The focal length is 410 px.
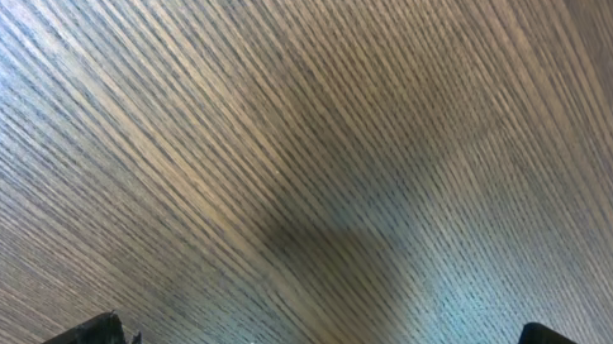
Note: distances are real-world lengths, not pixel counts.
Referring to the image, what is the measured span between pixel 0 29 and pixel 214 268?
8.9 cm

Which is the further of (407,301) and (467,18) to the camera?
(407,301)

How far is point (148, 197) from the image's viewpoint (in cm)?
12.9

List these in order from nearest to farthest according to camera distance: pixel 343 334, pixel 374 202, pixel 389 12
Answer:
pixel 389 12, pixel 374 202, pixel 343 334

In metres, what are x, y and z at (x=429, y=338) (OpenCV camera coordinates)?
(0.051, 0.069, 0.164)

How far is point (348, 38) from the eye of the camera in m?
0.118

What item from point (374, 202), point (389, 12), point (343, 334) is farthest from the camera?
point (343, 334)

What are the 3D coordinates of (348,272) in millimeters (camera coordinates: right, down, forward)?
(16, 37, 148)

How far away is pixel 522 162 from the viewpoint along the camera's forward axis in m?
0.138

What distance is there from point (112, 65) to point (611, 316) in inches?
8.60

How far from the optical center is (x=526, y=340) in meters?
0.088

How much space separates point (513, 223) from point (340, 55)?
0.090 meters

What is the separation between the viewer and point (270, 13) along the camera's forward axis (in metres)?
0.114

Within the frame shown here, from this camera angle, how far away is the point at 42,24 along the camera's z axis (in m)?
0.109

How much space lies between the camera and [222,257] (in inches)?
5.49

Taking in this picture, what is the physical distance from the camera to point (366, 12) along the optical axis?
116mm

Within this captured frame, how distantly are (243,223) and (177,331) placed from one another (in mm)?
51

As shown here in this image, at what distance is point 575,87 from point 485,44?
3.6 cm

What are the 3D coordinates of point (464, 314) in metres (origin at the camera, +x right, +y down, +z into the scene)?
(0.064, 0.058, 0.162)

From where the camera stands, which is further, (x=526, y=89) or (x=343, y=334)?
(x=343, y=334)

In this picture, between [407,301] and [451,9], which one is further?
[407,301]

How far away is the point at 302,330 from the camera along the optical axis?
15.5cm

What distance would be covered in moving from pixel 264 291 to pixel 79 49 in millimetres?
94
